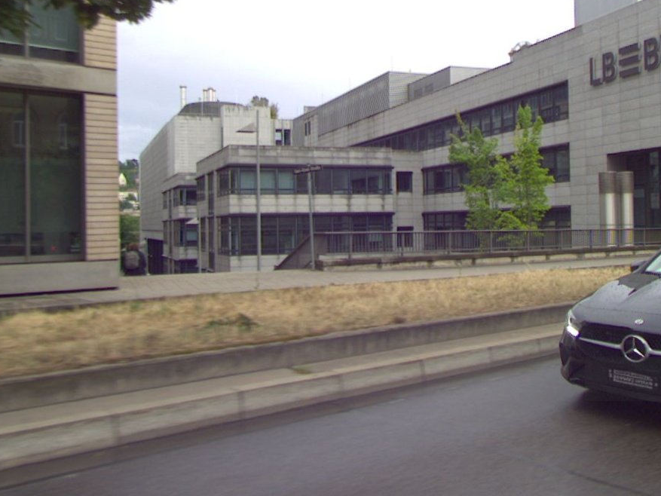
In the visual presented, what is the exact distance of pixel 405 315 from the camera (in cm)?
760

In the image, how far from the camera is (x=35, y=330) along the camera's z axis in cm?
759

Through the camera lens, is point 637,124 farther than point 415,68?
No

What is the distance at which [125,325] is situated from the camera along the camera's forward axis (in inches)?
287

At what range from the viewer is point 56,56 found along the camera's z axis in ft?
55.5

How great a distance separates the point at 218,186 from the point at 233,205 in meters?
5.37

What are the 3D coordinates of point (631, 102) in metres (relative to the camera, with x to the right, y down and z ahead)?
(16.06, -7.45, 39.13)

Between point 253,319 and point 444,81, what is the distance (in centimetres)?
5886

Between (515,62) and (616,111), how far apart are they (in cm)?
965

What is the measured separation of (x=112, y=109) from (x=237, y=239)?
40347mm

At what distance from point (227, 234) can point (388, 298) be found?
4787 centimetres

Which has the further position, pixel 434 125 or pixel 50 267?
pixel 434 125

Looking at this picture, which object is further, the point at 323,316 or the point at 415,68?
the point at 415,68

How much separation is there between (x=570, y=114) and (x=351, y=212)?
20.6 m

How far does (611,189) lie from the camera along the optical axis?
35515 millimetres

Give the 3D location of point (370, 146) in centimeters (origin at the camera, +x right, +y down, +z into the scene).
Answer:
(329, -790, 6008)

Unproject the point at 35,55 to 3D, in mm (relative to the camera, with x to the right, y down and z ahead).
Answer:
(-5651, -3550, 14248)

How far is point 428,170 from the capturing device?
62767 mm

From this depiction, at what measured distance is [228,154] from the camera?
56.4 metres

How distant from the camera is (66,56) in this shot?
15.5 meters

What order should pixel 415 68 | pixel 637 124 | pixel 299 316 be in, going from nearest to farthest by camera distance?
pixel 299 316 < pixel 637 124 < pixel 415 68

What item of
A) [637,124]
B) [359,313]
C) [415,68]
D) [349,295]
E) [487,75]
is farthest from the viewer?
[415,68]

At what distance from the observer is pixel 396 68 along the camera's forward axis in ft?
229
